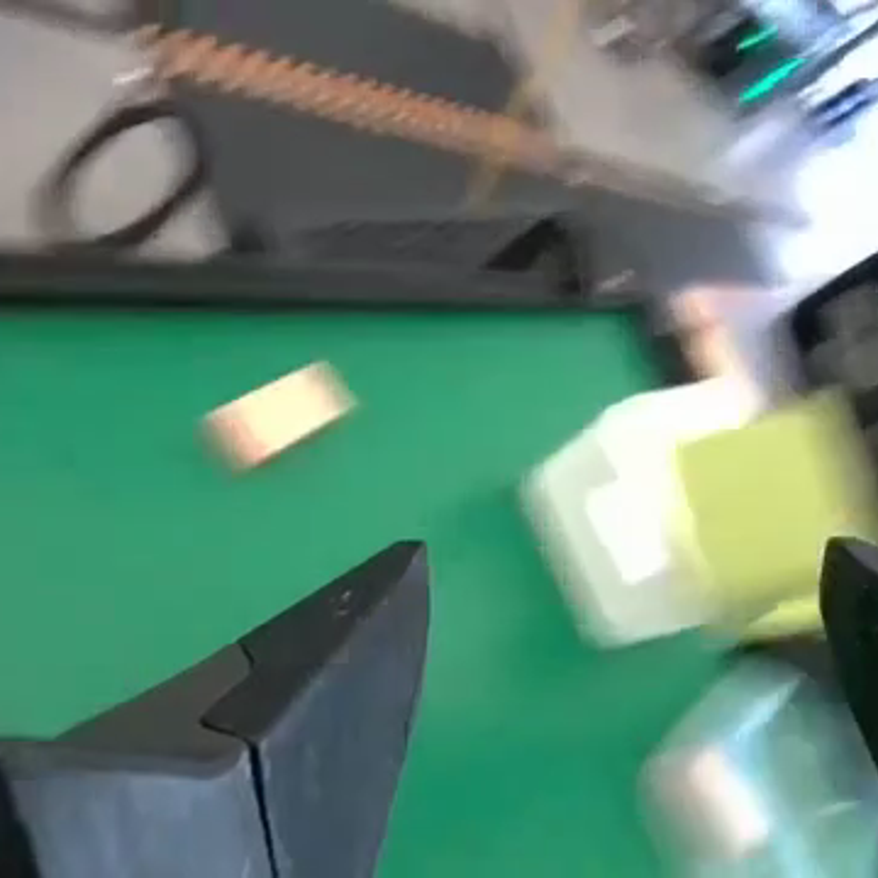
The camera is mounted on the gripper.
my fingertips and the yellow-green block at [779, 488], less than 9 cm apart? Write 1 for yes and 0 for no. 1
